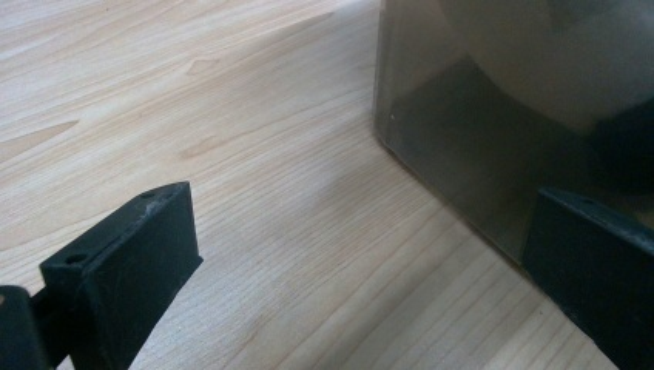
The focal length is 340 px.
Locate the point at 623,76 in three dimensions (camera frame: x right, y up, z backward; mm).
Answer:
(61, 22, -68)

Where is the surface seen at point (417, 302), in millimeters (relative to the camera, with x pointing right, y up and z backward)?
(36, -47, -133)

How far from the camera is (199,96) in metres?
0.190

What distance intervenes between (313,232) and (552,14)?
110 millimetres

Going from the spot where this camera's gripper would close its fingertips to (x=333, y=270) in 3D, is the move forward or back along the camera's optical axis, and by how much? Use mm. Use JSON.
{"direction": "forward", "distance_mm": 25}

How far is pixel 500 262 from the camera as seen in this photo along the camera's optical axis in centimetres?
14.3

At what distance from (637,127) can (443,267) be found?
0.087m

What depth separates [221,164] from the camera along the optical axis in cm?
16.5

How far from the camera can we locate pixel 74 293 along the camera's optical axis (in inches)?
2.19

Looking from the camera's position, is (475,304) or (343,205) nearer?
(475,304)

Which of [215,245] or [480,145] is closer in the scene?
[480,145]

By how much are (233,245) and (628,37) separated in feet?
0.449

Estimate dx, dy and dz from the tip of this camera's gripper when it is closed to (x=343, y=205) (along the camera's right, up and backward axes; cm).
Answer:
(-0.2, -0.2, -4.2)

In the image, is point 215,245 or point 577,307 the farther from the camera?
point 215,245

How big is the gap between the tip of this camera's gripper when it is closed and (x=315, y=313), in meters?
0.047

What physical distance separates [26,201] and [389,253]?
0.537 feet

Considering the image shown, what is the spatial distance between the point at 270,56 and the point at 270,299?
15.0 cm

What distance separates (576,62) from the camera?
7.4 centimetres

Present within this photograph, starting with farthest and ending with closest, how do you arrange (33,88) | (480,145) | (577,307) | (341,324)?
(33,88) → (341,324) → (480,145) → (577,307)

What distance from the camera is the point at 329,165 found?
0.548ft

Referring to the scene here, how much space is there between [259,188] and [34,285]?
9.3 centimetres

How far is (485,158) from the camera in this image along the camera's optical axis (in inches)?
4.27

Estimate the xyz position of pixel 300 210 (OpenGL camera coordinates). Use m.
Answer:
(-0.012, -0.011, -0.153)

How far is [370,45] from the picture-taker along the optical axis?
0.221 m

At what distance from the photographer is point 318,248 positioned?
0.470 ft

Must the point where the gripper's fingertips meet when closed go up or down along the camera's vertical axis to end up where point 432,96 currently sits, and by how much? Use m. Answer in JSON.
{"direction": "up", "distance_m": 0.038}

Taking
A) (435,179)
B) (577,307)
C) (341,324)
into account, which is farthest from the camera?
(435,179)
